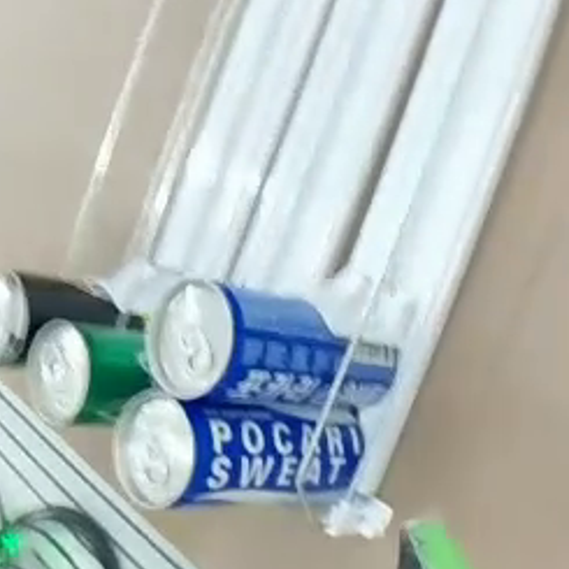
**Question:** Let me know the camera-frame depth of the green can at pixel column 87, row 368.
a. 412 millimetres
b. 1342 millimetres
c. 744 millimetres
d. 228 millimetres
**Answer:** a

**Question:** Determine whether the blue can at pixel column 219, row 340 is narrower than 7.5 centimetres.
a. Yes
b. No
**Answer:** a

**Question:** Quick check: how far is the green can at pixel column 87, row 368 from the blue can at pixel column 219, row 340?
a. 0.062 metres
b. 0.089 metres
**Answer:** b

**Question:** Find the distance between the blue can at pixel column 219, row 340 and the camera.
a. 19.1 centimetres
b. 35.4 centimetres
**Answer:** b

